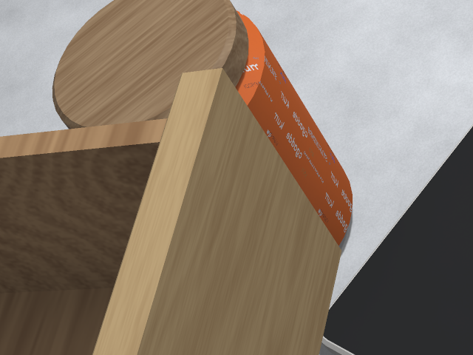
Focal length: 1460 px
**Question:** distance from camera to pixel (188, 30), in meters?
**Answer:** Somewhere near 0.531 m.

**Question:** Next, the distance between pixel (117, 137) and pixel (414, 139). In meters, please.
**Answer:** I get 0.240 m.

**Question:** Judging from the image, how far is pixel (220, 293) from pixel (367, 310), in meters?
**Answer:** Roughly 0.203 m.

